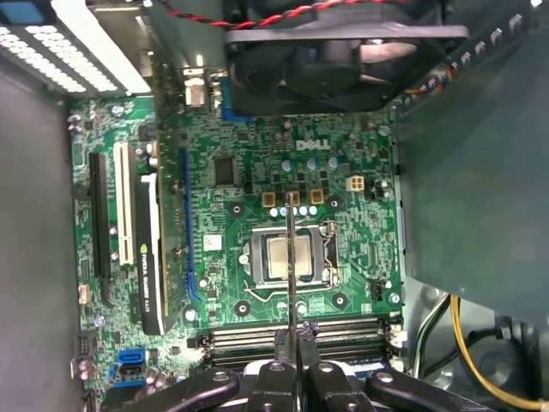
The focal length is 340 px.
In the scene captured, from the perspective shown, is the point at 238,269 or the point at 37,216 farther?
the point at 238,269

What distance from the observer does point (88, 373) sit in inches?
9.43

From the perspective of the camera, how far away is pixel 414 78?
6.59 inches

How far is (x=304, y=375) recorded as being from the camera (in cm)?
11.1

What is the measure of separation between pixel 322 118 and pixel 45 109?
0.198m

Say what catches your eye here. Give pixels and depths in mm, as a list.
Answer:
- upright expansion card (149, 250): 184 mm
- cooling fan (343, 51): 149 mm

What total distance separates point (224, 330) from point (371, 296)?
0.381 feet

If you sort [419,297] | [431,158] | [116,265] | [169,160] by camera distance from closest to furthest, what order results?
[169,160]
[431,158]
[116,265]
[419,297]

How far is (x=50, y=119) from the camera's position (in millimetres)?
234

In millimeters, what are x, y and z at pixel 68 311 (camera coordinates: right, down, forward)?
(-145, 71, 238)

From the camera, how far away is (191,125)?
0.257 meters

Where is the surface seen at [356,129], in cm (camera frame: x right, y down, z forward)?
(6.5, -6.4, 26.7)

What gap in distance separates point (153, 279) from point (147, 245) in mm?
19

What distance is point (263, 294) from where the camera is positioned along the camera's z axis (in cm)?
25.9

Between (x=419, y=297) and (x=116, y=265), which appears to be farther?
(x=419, y=297)

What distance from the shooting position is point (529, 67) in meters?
0.146

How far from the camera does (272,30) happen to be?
0.384 ft

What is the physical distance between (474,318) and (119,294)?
11.25 inches
